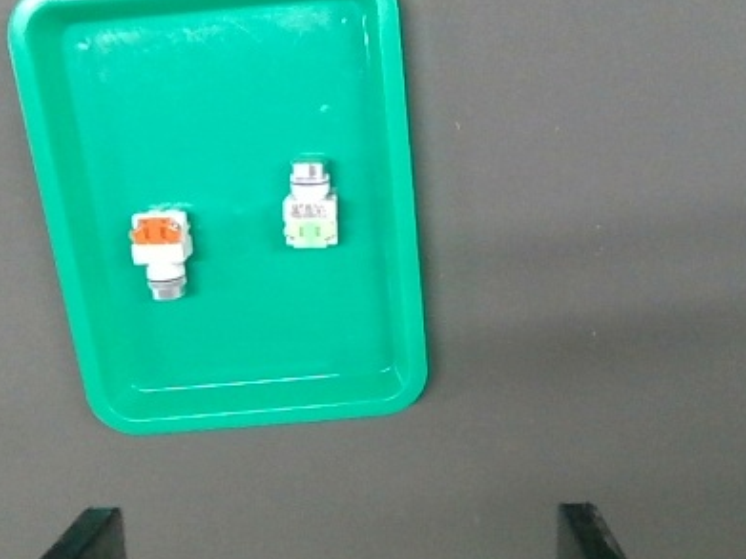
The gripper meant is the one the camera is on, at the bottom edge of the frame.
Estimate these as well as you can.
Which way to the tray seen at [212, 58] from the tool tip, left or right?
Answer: Left
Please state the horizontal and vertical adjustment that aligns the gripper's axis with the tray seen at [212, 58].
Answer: 4.6 in left, 7.2 in up
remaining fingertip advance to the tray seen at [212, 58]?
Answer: Around 14.8 in
